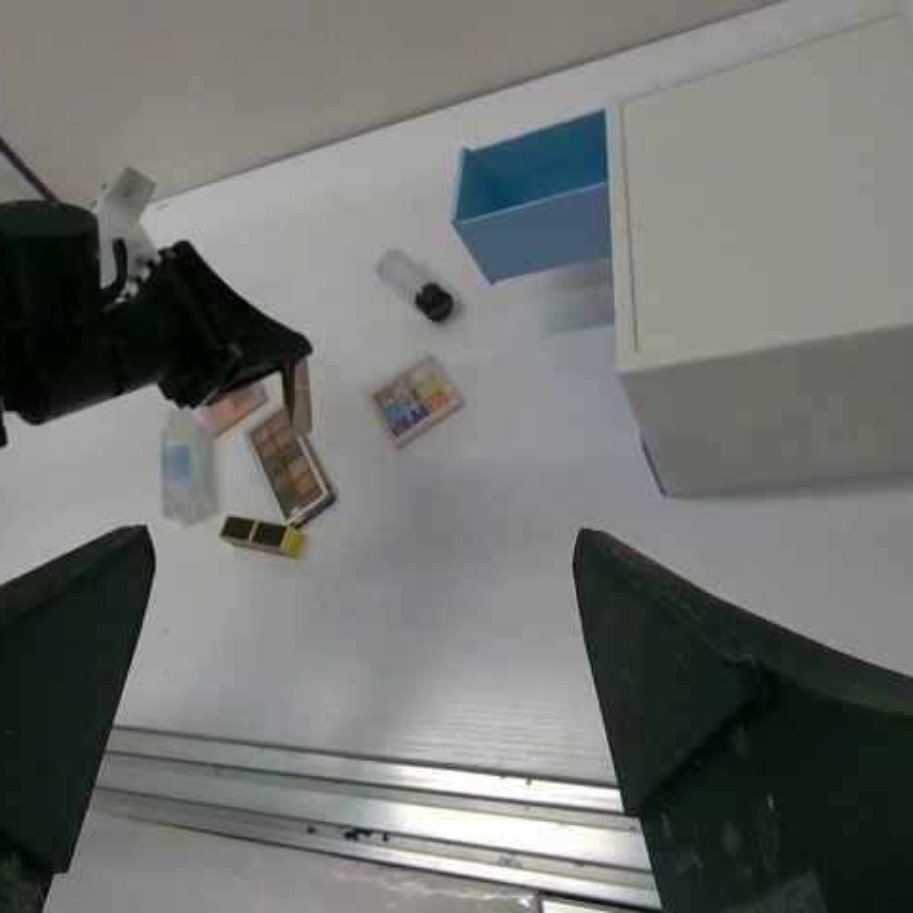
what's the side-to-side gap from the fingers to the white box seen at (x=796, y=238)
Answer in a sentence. The arm's lateral step to align the jaws with the white box seen at (x=796, y=238) is 22.0 centimeters right.
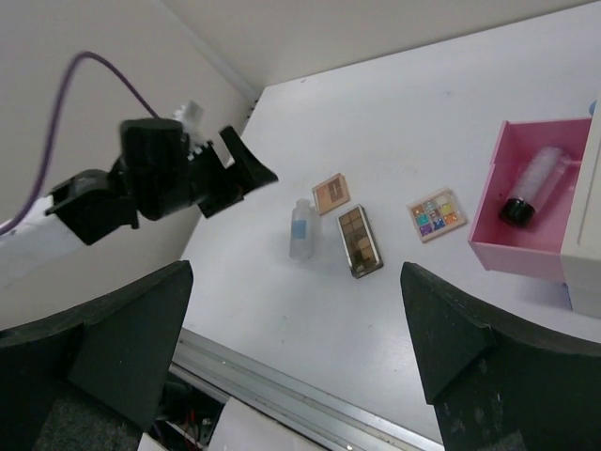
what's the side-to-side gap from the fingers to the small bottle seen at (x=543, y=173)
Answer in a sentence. The arm's lateral step to align the jaws with the small bottle seen at (x=543, y=173) is 25.4 centimeters right.
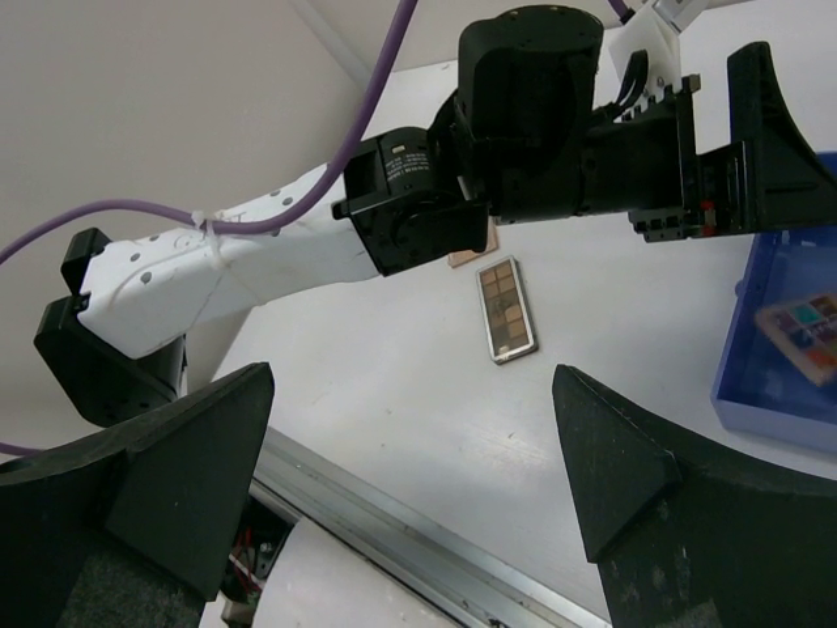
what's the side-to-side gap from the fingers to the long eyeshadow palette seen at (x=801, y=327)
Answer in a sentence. The arm's lateral step to align the jaws with the long eyeshadow palette seen at (x=801, y=327) is 29.2 centimeters right.
